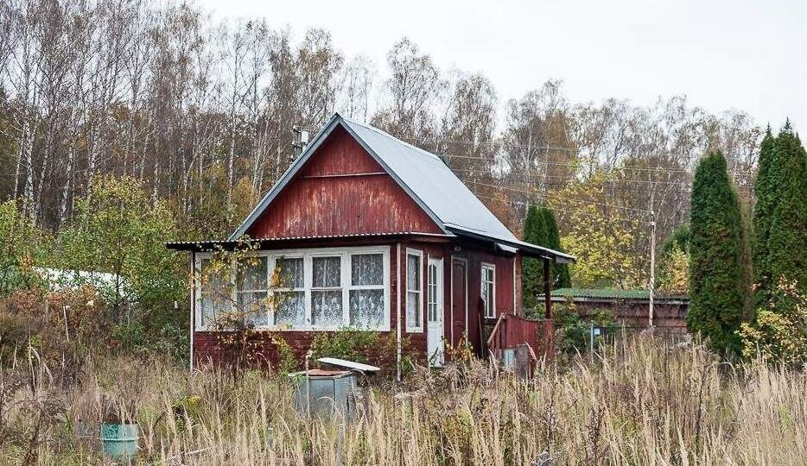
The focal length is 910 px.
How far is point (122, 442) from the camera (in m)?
7.137
